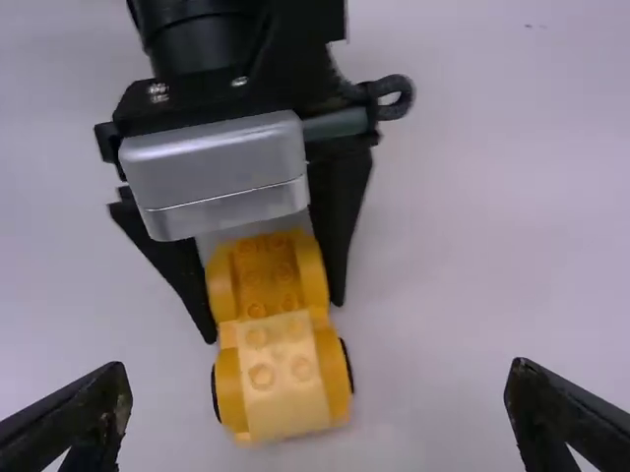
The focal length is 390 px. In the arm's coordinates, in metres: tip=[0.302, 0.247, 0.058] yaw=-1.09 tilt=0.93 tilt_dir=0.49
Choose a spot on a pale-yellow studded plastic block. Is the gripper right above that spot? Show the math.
Pale-yellow studded plastic block: at (281, 371)
Spot straight below the gripper: (322, 404)
Gap right in the image ≈ -0.016 m
Gap up in the image ≈ 0.012 m
Image right, in the arm's axes = (cos(yaw), sin(yaw)) = (cos(-1.09), sin(-1.09)) = (0.462, -0.887)
Image up, in the arm's axes = (-sin(yaw), cos(yaw)) = (0.887, 0.462)
Move = gap right * image right + gap up * image up = -0.016 * (0.462, -0.887) + 0.012 * (0.887, 0.462) = (0.003, 0.020) m
Target = tip + move = (0.302, 0.247) + (0.003, 0.020) = (0.305, 0.267) m
Distance to move = sqrt(0.003^2 + 0.020^2) = 0.02022 m
Lined up (within 0.02 m)? 0.02022 >= 0.02, so no
